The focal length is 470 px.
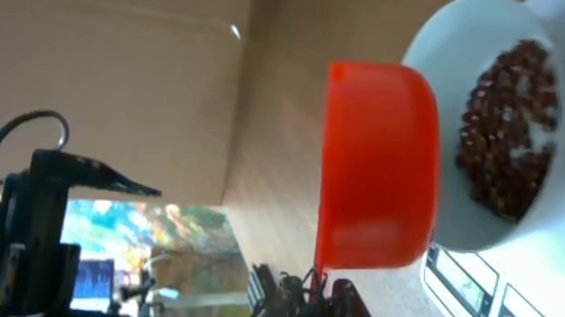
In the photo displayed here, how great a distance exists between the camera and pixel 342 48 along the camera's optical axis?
0.539 metres

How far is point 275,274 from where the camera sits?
724mm

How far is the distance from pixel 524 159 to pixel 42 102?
933 mm

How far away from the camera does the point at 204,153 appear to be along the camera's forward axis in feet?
3.524

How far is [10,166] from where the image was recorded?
97.8cm

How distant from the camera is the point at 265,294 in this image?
0.705 meters

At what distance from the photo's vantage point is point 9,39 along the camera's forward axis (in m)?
0.889

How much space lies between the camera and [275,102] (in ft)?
2.513

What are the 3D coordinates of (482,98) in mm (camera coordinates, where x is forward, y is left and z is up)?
(249, -110, 33)

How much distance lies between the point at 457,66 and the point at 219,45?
0.785 m

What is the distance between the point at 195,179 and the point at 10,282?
750 mm

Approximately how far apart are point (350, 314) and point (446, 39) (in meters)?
0.201

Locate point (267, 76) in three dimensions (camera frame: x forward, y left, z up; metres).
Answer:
(0.830, 0.025, 0.145)

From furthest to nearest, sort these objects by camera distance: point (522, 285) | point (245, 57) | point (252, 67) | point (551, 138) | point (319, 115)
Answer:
point (245, 57) → point (252, 67) → point (319, 115) → point (522, 285) → point (551, 138)

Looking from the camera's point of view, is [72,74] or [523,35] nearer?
[523,35]

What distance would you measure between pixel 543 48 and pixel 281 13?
1.982ft

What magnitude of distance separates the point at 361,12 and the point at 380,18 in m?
0.045

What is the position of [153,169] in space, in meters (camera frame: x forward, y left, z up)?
(1.060, 0.277, -0.022)

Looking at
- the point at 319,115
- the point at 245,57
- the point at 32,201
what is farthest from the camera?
the point at 245,57

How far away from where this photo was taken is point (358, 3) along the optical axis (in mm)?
504

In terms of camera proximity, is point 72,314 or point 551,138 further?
point 72,314

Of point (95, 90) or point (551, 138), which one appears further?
point (95, 90)

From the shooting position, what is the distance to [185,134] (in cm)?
104.7
